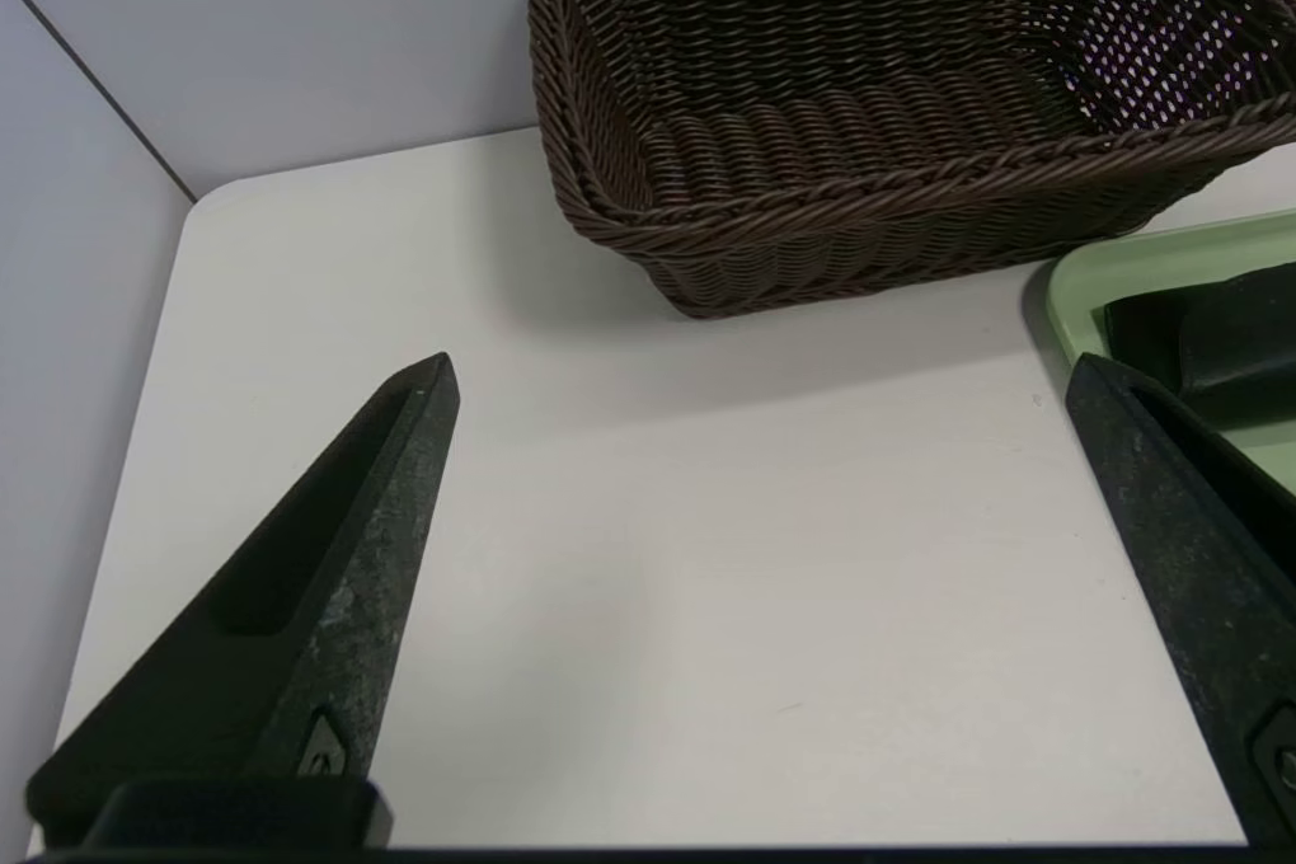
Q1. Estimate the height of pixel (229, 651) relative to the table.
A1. 243 mm

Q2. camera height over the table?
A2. 312 mm

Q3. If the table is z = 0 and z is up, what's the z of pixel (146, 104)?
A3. 58 mm

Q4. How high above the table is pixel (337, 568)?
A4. 237 mm

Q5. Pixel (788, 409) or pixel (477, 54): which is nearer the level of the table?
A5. Pixel (788, 409)

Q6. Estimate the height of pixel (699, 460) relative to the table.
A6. 0 mm

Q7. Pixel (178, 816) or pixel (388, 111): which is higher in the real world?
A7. Pixel (178, 816)

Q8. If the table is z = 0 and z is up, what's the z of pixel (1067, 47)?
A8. 26 mm

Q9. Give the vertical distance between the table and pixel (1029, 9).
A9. 36 mm

